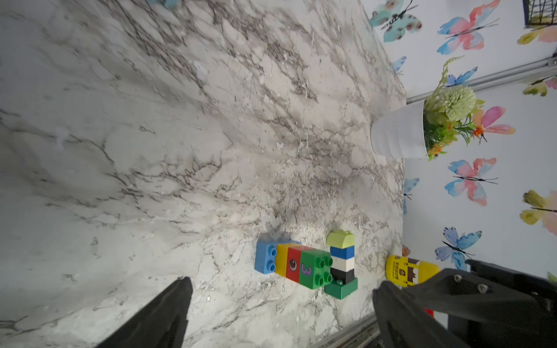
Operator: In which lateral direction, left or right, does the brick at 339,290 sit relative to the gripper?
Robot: Right.
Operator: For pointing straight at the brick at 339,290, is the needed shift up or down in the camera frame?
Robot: Down.
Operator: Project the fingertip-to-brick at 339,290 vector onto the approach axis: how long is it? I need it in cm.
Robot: 14.6 cm.
